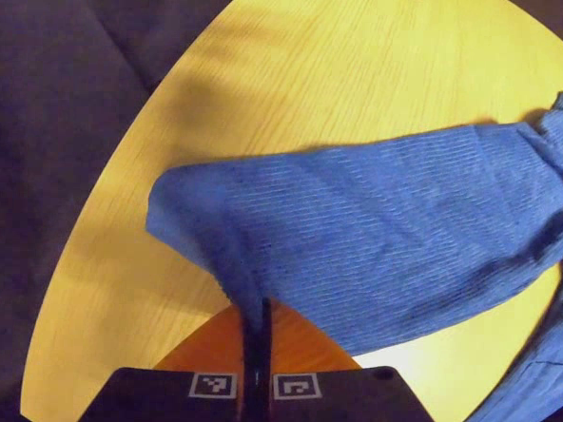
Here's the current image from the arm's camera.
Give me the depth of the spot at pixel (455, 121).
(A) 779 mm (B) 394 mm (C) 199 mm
C
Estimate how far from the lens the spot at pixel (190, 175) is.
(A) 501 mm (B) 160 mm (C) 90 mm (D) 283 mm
B
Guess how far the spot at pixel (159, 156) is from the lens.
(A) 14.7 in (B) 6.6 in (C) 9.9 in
B
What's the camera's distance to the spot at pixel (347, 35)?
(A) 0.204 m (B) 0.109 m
A
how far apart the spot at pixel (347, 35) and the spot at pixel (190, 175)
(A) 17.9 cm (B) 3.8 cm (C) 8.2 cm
A
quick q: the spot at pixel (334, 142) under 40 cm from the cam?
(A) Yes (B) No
A
